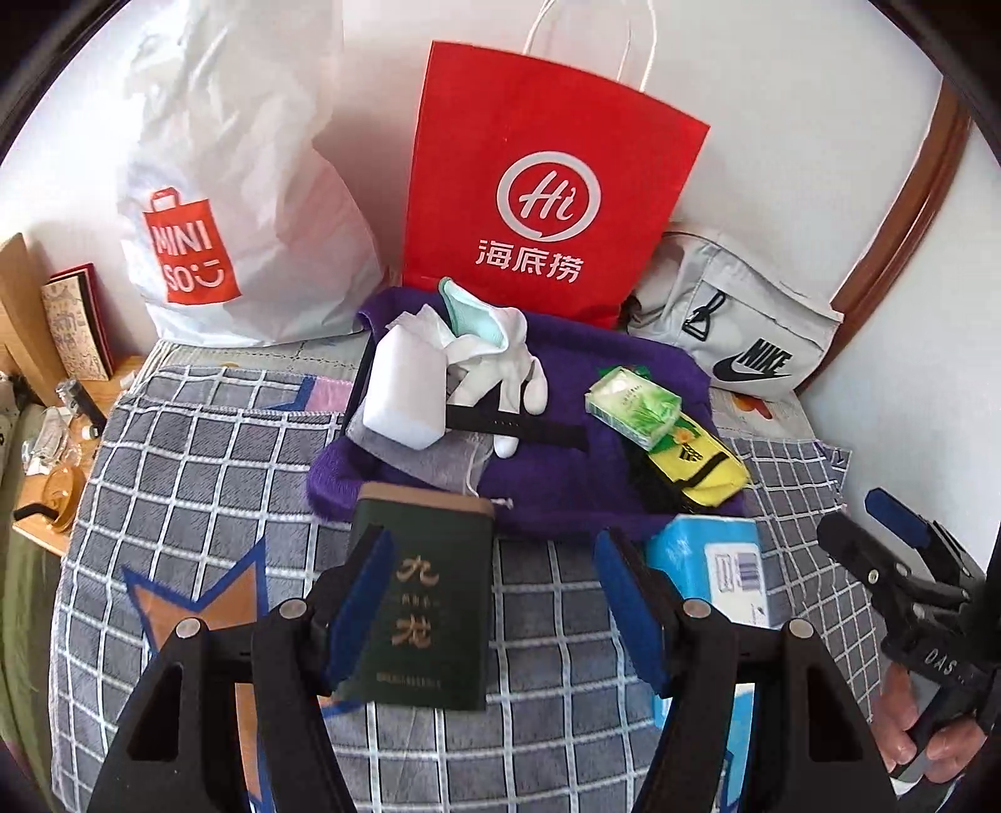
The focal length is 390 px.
Does the part of the grey Nike bag at (x=711, y=300) lie within pixel columns width / 2 to width? yes
If the two vertical halves of the frame changed places, would the part of the grey Nike bag at (x=711, y=300) be found to the right of the centre line? no
